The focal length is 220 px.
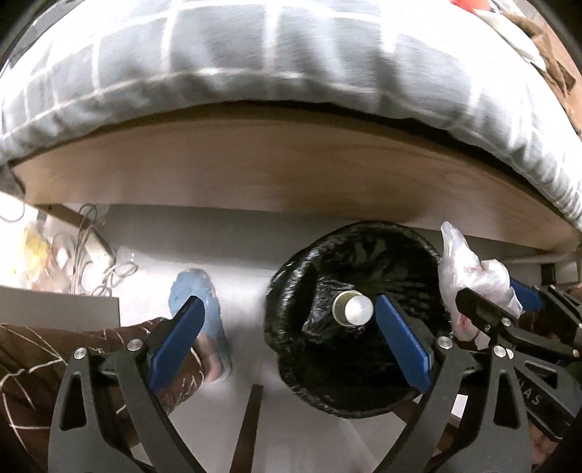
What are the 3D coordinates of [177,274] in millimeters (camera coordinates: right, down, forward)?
(-276, 88, 503)

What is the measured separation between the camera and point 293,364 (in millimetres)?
243

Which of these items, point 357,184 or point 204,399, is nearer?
point 357,184

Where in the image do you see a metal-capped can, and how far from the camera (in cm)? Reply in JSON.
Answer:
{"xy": [355, 309], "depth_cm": 41.6}

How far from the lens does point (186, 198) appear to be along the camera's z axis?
25.5 cm

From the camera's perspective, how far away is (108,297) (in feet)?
1.538

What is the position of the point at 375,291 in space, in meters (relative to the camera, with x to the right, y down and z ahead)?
(0.184, 0.109, 0.439)

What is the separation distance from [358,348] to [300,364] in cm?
21.5

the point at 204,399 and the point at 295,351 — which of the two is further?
the point at 204,399

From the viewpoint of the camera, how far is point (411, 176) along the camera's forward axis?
6.68 inches

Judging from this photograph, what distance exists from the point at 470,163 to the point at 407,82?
121 millimetres

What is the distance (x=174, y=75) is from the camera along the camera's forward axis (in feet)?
0.236

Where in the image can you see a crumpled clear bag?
(473,277)

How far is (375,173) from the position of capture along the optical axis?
6.89 inches

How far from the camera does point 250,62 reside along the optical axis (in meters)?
0.071

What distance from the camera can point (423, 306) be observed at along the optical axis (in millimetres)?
322

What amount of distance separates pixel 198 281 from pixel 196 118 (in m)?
0.411

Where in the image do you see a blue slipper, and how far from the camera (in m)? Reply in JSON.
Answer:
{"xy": [191, 283], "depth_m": 0.463}

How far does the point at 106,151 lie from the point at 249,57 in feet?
0.559

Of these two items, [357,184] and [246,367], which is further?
[246,367]
